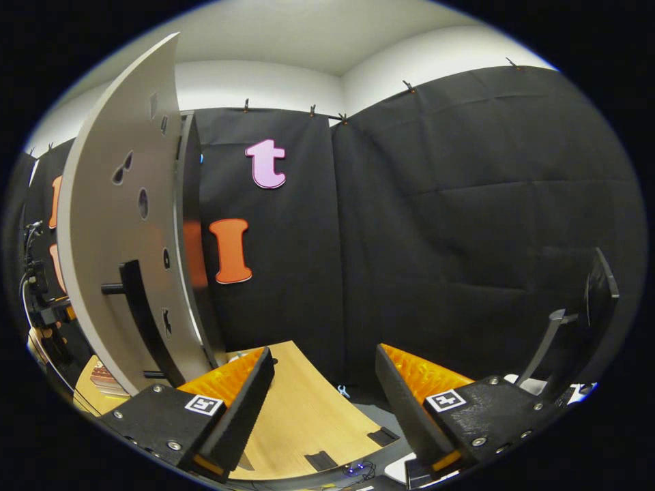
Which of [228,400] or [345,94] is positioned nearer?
[228,400]

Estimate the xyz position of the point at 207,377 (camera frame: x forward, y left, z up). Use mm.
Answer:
(87, 66, -83)

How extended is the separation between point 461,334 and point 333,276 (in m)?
0.736

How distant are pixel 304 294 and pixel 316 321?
0.200m

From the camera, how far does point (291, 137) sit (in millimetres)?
1068

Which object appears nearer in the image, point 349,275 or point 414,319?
point 414,319

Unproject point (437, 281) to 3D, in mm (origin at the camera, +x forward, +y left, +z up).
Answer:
(701, -395, -143)

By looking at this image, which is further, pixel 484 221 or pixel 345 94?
pixel 345 94

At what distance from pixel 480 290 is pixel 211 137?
1333 millimetres

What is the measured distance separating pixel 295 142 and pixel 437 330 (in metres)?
1.224

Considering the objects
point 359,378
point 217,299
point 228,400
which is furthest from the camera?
point 359,378

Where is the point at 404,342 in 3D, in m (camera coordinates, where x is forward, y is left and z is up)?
(0.804, -0.334, -0.467)

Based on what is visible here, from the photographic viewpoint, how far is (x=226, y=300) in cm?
90.0

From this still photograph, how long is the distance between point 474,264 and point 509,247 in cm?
13.9

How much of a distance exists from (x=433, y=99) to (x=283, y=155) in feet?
2.649

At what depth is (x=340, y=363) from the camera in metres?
1.224

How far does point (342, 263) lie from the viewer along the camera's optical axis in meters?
1.196

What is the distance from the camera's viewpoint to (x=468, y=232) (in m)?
0.602

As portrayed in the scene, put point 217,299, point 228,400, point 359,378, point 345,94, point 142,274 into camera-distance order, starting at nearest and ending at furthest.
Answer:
point 228,400
point 142,274
point 217,299
point 359,378
point 345,94

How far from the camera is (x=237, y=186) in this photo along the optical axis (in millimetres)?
924

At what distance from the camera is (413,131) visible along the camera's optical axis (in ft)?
2.500

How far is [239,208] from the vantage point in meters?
0.932

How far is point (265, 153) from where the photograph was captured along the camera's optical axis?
0.984m
